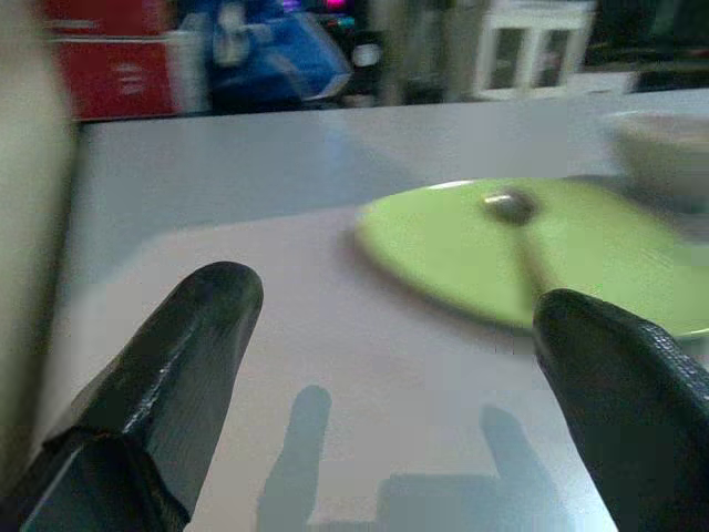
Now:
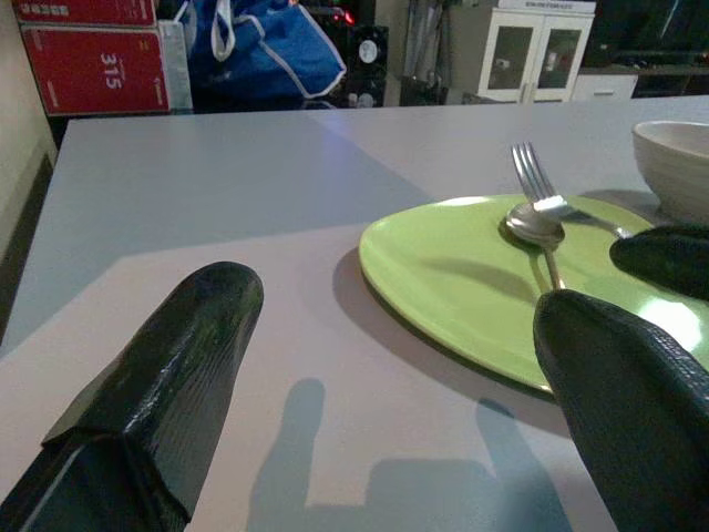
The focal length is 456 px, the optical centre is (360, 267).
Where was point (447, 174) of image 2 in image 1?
[439, 165]
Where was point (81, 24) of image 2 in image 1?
[100, 36]
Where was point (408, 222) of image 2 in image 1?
[401, 204]
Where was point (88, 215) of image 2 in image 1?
[118, 205]
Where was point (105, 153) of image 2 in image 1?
[127, 153]
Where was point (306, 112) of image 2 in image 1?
[309, 112]
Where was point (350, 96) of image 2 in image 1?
[350, 98]
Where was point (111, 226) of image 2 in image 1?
[139, 213]
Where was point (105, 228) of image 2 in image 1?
[135, 215]
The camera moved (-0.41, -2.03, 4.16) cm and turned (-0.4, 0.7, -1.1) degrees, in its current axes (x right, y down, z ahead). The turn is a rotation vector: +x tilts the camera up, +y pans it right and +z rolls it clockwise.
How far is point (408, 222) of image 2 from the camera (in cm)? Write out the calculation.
Match in image 1: (401, 204)
Lens distortion: small
Corrected for the turn = (401, 204) rotated by (0.4, -0.7, 1.1) degrees = (397, 202)
Shift in y = 202 − 222 = -20 px
Pixels from centre = 202 − 267 = -65 px
Depth = (focal length × move down − pixels from centre × move ahead) / shift = (456 × (-2.03) − (-65) × 4.16) / (-20) = (-925.68 − (-270.4)) / (-20) = -655.28 / (-20) = 32.8 cm
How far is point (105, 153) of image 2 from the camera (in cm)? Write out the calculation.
Match in image 1: (127, 153)
Lens distortion: small
Corrected for the turn = (127, 153) rotated by (0.4, -0.7, 1.1) degrees = (122, 144)
Shift in x = 122 − 105 = 17 px
Pixels from centre = 122 − 360 = -238 px
Depth = (focal length × move right − pixels from centre × move ahead) / shift = (456 × (-0.41) − (-238) × 4.16) / 17 = (-186.96 − (-990.08)) / 17 = 803.12 / 17 = 47.2 cm
